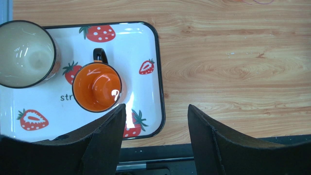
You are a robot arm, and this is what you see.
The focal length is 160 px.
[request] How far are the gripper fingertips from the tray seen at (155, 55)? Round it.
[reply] ~24 cm
